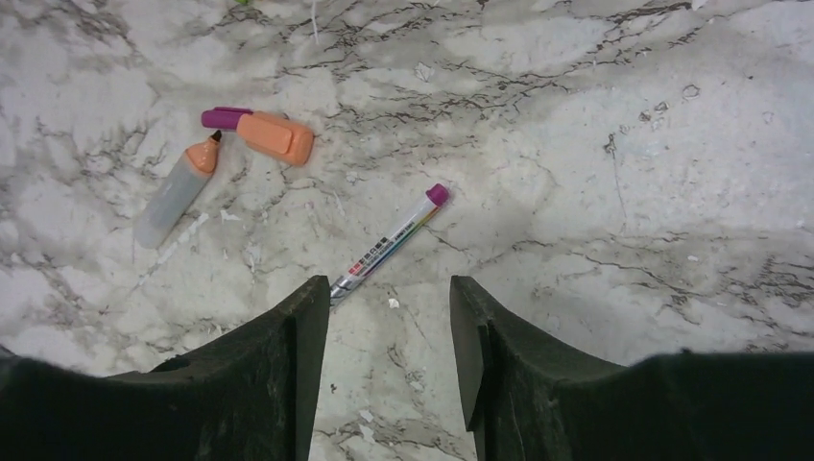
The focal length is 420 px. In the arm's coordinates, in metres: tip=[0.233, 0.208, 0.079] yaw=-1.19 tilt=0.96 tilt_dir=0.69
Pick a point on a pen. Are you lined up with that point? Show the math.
Pen: at (428, 206)
Going straight down, the gripper lands at: (449, 271)
Error right in the picture ≈ -0.008 m
Error up in the picture ≈ 0.032 m
Picture right, in the arm's axes = (cos(yaw), sin(yaw)) = (cos(-1.19), sin(-1.19)) = (0.372, -0.928)
Picture up, in the arm's axes = (-sin(yaw), cos(yaw)) = (0.928, 0.372)
Move = error right · picture right + error up · picture up = -0.008 · (0.372, -0.928) + 0.032 · (0.928, 0.372) = (0.027, 0.019) m
Target = tip + move = (0.233, 0.208) + (0.027, 0.019) = (0.260, 0.227) m
Distance to move = √(0.027² + 0.019²) = 0.033 m
Lined up (within 0.02 m)? 0.033 ≥ 0.02, so no
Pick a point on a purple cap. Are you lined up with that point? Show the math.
Purple cap: at (222, 119)
Going straight down, the gripper lands at: (449, 271)
Error right in the picture ≈ -0.143 m
Error up in the picture ≈ 0.092 m
Picture right, in the arm's axes = (cos(yaw), sin(yaw)) = (cos(-1.19), sin(-1.19)) = (0.372, -0.928)
Picture up, in the arm's axes = (-sin(yaw), cos(yaw)) = (0.928, 0.372)
Move = error right · picture right + error up · picture up = -0.143 · (0.372, -0.928) + 0.092 · (0.928, 0.372) = (0.032, 0.167) m
Target = tip + move = (0.233, 0.208) + (0.032, 0.167) = (0.265, 0.375) m
Distance to move = √(0.032² + 0.167²) = 0.170 m
Lined up (within 0.02 m)? 0.170 ≥ 0.02, so no
